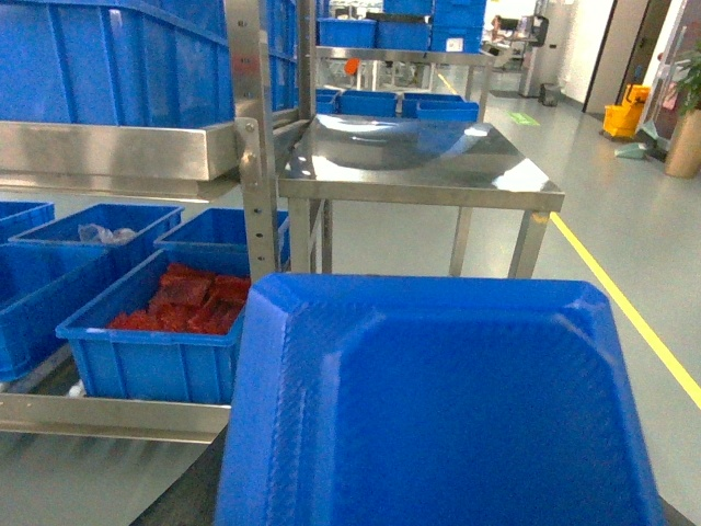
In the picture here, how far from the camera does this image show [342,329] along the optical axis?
0.230 feet

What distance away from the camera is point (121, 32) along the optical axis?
0.560m

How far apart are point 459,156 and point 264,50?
525 mm

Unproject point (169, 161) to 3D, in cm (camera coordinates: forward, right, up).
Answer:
(61.6, -26.6, 15.7)

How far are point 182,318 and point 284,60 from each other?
759 mm

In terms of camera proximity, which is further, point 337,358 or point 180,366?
point 180,366

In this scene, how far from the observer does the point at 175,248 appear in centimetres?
127.8

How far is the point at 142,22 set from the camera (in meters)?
0.581

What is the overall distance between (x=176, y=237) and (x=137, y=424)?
686mm

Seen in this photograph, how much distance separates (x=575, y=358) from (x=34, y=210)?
1930 millimetres

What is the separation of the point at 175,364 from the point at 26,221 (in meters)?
1.096

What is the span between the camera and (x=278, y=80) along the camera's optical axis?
3.888 feet

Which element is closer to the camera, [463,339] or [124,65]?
[463,339]

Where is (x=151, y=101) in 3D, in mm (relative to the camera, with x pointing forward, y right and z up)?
(621, -294, 244)

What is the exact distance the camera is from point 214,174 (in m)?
0.636

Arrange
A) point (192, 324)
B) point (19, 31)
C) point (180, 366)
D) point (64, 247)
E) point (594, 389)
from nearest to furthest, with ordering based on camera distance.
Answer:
1. point (594, 389)
2. point (19, 31)
3. point (180, 366)
4. point (192, 324)
5. point (64, 247)

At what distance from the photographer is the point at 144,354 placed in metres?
0.874

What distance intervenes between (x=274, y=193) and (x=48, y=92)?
1.160ft

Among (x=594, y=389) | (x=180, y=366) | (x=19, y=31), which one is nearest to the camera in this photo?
(x=594, y=389)

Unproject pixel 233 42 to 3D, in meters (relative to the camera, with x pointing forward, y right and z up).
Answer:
(0.650, -0.186, 0.343)

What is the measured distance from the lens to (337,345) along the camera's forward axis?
0.224 ft

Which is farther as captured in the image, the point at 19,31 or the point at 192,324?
the point at 192,324

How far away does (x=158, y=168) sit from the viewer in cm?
62.0
